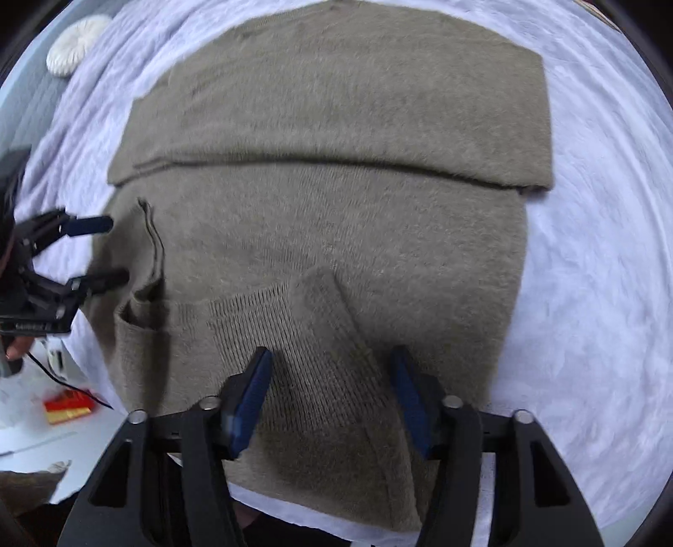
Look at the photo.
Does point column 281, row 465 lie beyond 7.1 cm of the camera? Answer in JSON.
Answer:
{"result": true}
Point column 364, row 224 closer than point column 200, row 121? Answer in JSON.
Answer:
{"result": true}
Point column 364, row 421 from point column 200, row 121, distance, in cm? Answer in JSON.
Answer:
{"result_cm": 25.3}
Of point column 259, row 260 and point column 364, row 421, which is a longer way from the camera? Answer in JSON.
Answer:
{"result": "point column 259, row 260"}
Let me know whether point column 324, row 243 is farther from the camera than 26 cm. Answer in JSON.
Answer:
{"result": false}
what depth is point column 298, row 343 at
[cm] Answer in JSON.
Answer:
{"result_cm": 13.4}
